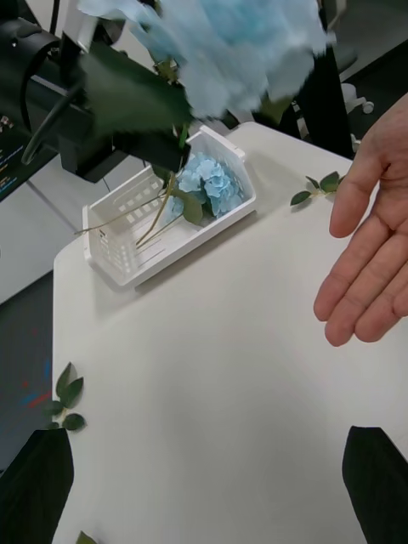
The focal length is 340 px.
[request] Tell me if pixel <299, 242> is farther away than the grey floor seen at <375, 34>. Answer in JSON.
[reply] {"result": false}
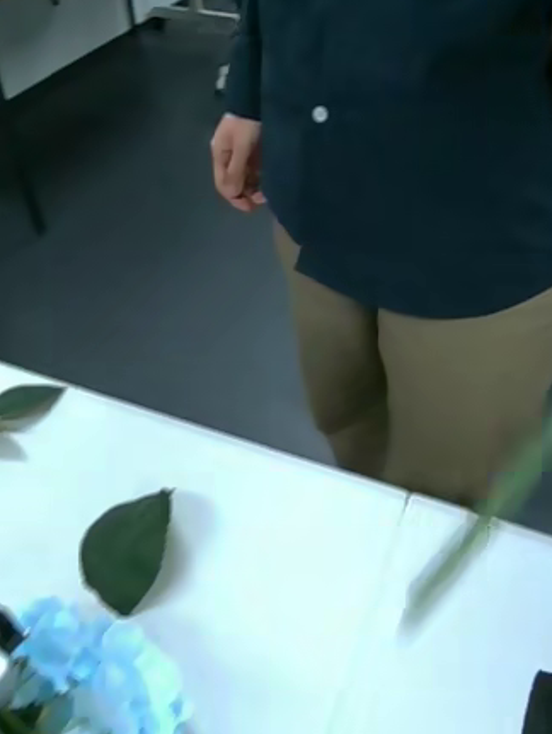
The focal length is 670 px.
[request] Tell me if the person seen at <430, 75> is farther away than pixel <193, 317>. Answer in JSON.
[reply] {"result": false}
